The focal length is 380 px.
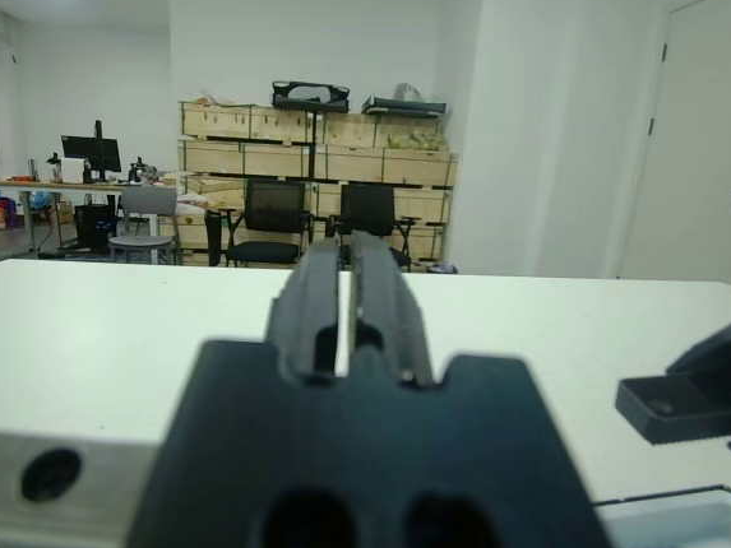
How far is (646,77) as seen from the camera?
237.6 cm

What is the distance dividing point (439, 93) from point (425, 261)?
134.1 cm

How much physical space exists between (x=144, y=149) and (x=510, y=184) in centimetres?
378.5

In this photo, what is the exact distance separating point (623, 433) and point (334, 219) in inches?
108.11

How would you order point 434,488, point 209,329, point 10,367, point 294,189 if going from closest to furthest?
point 434,488 → point 10,367 → point 209,329 → point 294,189

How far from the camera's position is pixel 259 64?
2954 millimetres

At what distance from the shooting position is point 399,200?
295.9 centimetres

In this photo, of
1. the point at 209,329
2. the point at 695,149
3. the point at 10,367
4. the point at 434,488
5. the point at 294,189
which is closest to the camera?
the point at 434,488

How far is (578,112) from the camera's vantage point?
8.053ft

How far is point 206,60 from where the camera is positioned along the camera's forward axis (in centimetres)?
291.4

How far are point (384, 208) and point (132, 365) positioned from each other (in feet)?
8.284

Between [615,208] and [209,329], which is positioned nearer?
[209,329]

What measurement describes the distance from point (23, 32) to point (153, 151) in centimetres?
190.7

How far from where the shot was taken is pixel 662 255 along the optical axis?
2.250m

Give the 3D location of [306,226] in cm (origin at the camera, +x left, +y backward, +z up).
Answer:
(46.2, -293.6, 37.6)

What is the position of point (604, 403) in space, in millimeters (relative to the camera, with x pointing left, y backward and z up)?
(-206, -335, -112)

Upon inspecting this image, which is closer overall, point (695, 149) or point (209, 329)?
point (209, 329)

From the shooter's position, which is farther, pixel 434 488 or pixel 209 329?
pixel 209 329

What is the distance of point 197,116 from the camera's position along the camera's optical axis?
9.541ft

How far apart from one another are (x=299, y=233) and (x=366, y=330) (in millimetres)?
2954

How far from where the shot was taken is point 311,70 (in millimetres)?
3014

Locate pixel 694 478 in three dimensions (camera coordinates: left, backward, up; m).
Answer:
(-0.219, -0.253, -0.136)

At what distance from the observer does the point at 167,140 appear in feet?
13.333
